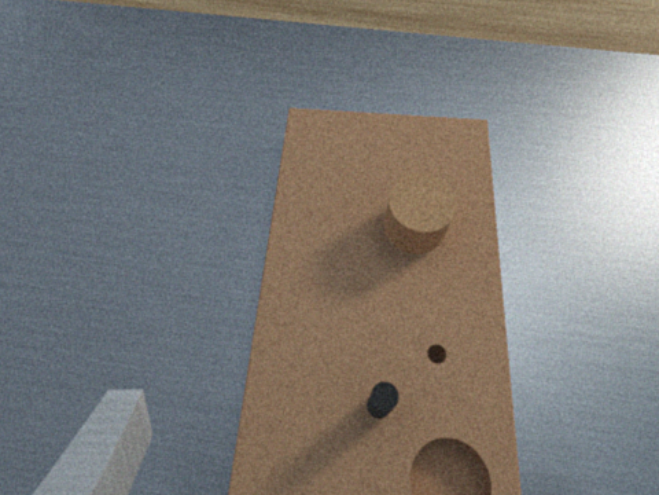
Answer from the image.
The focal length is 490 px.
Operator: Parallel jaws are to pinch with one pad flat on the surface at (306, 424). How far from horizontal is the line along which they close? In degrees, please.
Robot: 90
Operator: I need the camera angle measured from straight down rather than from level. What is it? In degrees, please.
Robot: 24
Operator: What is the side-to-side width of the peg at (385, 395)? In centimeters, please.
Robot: 0.7
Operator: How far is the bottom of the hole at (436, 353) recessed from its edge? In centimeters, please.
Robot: 0.7
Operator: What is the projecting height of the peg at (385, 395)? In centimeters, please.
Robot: 1.9
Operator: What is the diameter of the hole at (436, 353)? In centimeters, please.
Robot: 0.6
